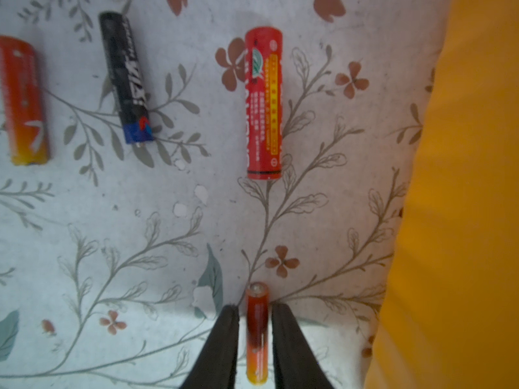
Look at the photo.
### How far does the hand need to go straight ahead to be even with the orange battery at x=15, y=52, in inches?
1.2 inches

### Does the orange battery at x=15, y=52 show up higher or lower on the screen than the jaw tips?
higher

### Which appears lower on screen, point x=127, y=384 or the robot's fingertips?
point x=127, y=384

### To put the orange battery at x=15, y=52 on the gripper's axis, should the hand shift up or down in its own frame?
up

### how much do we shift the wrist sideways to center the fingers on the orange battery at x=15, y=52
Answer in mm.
left 91 millimeters

